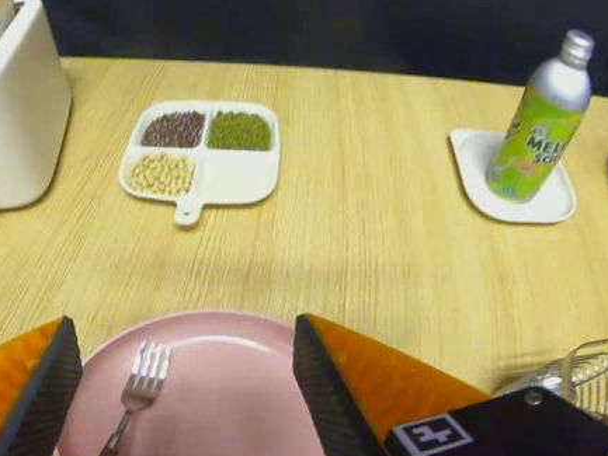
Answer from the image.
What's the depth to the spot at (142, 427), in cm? 28.2 cm
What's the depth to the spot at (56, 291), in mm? 349 mm
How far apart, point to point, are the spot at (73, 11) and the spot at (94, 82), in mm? 239 mm
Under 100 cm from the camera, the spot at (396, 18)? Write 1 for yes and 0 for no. 1
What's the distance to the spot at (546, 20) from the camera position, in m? 0.599 m
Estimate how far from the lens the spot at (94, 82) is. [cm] 57.4 cm
